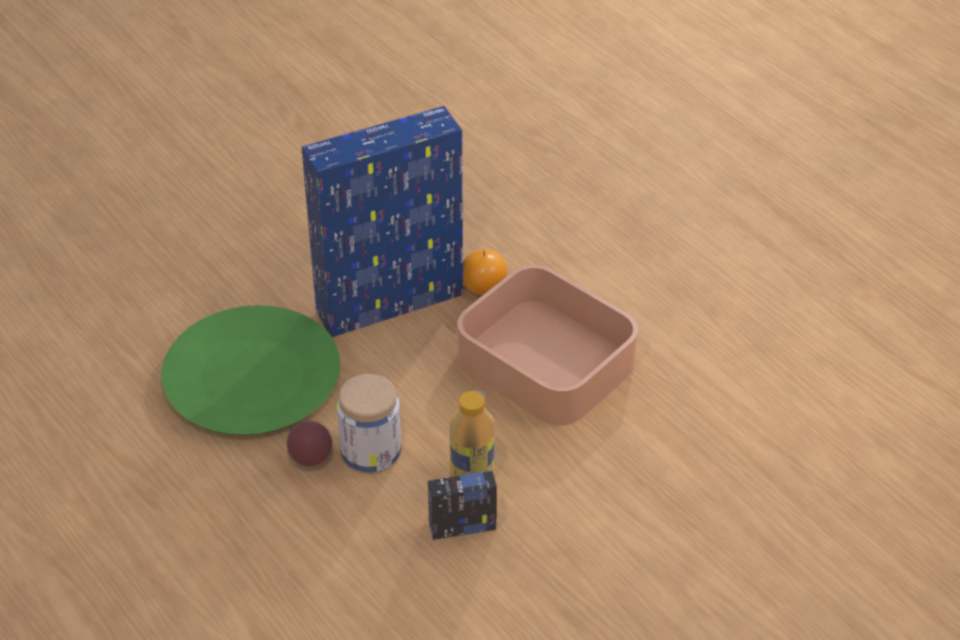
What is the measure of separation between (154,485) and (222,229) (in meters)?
0.47

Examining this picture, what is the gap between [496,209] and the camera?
2.52m

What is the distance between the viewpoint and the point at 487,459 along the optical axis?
2109 mm

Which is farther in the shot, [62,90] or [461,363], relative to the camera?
[62,90]

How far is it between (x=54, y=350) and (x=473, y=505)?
0.64 metres

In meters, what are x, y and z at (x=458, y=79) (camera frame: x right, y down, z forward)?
(-0.034, -0.377, 2.734)

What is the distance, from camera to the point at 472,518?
207.4 cm

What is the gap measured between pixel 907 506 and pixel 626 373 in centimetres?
39.4

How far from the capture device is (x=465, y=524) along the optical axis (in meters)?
2.08

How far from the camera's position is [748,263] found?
95.89 inches

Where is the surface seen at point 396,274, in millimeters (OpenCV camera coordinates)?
(-110, -60, 2304)

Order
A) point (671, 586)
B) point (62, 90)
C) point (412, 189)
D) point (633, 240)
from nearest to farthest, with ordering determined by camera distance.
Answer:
point (671, 586) < point (412, 189) < point (633, 240) < point (62, 90)

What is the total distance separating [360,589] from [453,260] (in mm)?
505

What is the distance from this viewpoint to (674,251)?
245.3 cm

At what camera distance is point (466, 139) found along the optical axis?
8.624 ft

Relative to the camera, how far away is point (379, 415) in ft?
6.86

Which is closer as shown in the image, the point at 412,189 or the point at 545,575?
the point at 545,575

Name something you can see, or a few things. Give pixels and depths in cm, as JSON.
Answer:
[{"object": "box", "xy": [385, 219], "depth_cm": 222.9}]
